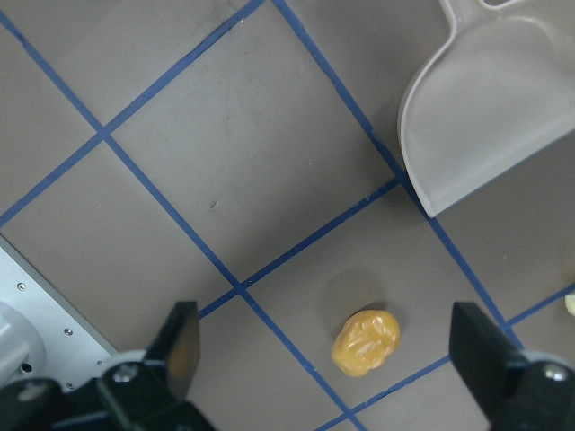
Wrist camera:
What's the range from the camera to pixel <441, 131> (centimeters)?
Approx. 44.7 centimeters.
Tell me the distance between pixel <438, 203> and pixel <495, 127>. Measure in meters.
Approx. 0.099 meters.
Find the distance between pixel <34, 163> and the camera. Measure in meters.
Approx. 0.476 meters.
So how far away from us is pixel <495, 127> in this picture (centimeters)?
Approx. 44.4 centimeters.
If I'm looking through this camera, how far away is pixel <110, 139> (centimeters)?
Approx. 46.0 centimeters.
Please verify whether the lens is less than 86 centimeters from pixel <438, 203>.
Yes.
